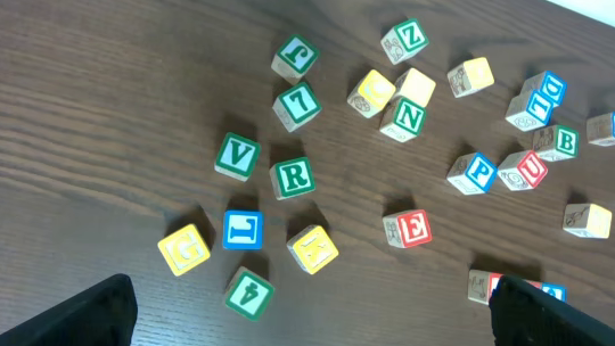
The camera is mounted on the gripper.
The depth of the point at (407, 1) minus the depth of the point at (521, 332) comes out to 318 mm.
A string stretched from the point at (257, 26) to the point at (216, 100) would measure 85 mm.
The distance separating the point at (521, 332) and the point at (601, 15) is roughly 556 mm.
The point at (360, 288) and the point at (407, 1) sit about 307 mm from each other.
